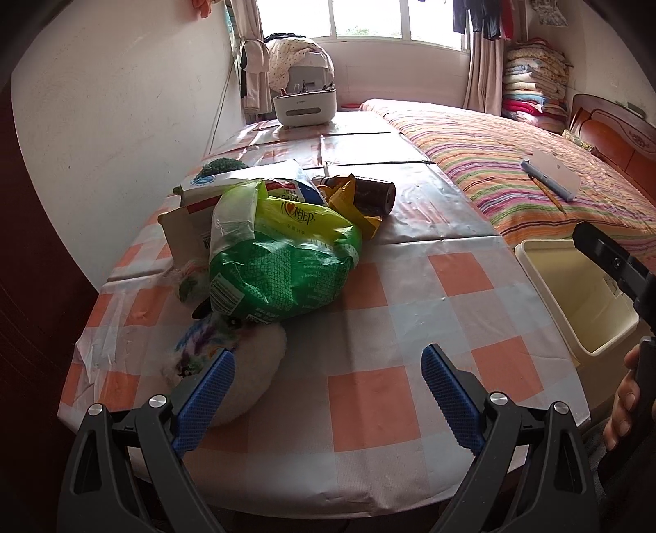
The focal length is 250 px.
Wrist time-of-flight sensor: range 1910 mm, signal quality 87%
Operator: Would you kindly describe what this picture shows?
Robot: Two gripper jaws with blue pads face a table with a checked plastic cover and a pile of packages and other items, with a striped bed and a window behind.
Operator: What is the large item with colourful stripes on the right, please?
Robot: A bed with a striped cover
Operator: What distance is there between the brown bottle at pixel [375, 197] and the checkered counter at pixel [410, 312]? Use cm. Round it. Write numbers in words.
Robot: Fifteen centimetres.
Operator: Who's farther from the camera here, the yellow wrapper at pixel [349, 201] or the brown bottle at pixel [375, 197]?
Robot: The brown bottle.
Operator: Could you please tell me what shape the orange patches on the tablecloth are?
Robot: The orange patches are roughly square.
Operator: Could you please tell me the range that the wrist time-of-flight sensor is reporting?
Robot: The wrist time-of-flight sensor reports a range of 1910 mm.
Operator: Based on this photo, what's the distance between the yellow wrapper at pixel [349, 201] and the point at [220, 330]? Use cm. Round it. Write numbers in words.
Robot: Eighteen centimetres.
